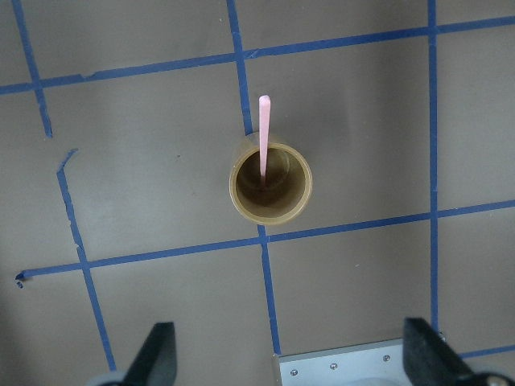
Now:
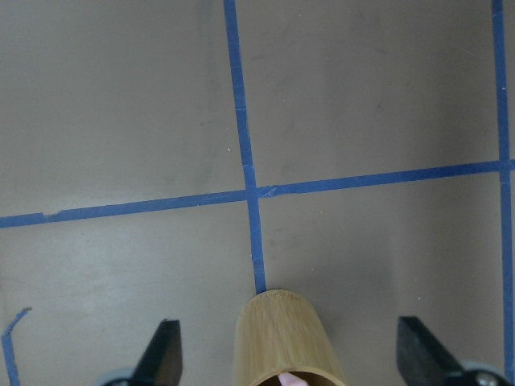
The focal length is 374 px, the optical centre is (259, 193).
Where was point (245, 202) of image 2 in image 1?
[234, 62]
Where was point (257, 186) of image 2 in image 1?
[244, 49]
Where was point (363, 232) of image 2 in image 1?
[324, 85]
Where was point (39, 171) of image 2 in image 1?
[76, 40]
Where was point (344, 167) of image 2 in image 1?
[309, 33]
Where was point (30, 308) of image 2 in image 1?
[77, 149]
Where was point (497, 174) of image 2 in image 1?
[426, 37]
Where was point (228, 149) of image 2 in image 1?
[220, 20]
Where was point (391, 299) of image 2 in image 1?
[345, 138]
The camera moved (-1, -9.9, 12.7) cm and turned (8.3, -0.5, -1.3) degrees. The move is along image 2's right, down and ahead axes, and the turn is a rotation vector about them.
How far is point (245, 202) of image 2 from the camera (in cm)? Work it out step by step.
Match in image 1: (234, 62)
Lens distortion: small
Without the rotation = (234, 62) rotated by (-8.3, 0.5, 1.3) degrees = (240, 120)
Disparity in y = 120 - 202 = -82 px
Pixels from centre = 120 - 193 = -73 px
Depth = (focal length · move down - pixels from centre · move ahead) / disparity = (374 · (-9.9) - (-73) · 12.7) / (-82) = (-3702.6 - (-927.1)) / (-82) = -2775.5 / (-82) = 33.8 cm
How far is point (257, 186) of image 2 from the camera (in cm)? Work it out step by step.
Match in image 1: (244, 49)
Lens distortion: small
Without the rotation = (244, 49) rotated by (-8.3, 0.5, 1.3) degrees = (250, 108)
Disparity in y = 108 - 186 = -78 px
Pixels from centre = 108 - 193 = -85 px
Depth = (focal length · move down - pixels from centre · move ahead) / disparity = (374 · (-9.9) - (-85) · 12.7) / (-78) = (-3702.6 - (-1079.5)) / (-78) = -2623.1 / (-78) = 33.6 cm
